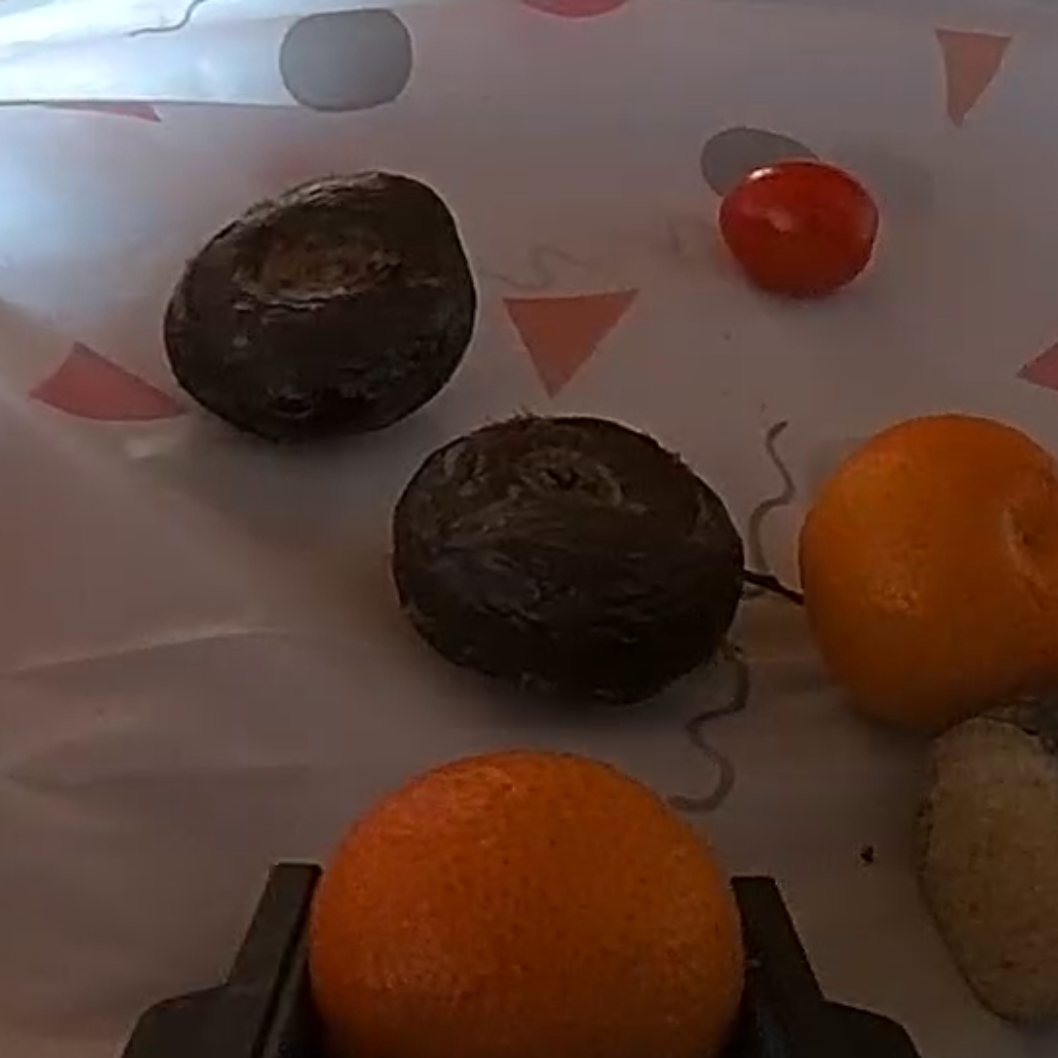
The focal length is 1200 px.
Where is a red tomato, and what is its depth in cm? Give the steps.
Location: (793, 221)
Edge pixels: (763, 168), (841, 285)
Apparent span = √((841 - 763)² + (285 - 168)²) = 141 px
Physical span ≈ 2.7 cm
Distance = focal length · physical span / apparent span = 1200 · 2.7 / 141 = 23.0 cm
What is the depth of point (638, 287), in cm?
22.1
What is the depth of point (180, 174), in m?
0.23
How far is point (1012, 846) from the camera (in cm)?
11.3
